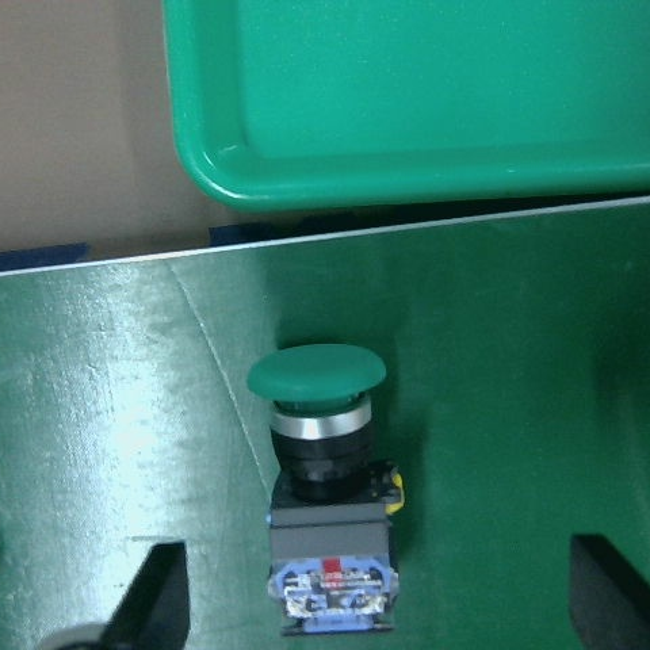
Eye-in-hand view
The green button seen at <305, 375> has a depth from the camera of 17.4 cm.
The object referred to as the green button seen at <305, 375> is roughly 3.9 cm long.
